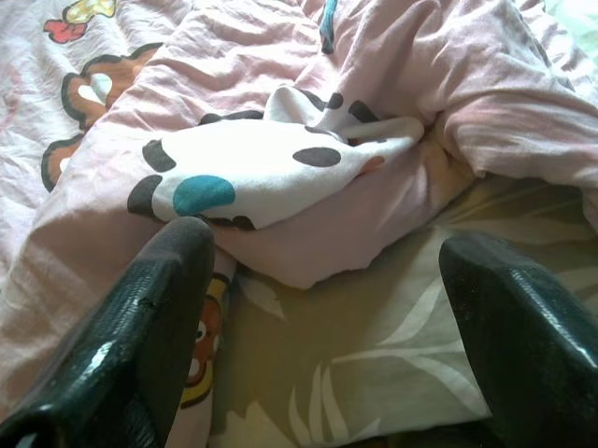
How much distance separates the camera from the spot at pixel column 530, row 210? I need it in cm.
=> 23.2 centimeters
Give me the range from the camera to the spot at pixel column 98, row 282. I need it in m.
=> 0.181 meters
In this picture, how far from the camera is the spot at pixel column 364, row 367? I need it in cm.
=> 22.8 centimeters
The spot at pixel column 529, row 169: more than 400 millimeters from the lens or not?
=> no
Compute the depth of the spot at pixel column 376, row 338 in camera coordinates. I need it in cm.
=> 22.9 centimeters
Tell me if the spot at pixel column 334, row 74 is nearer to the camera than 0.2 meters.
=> no
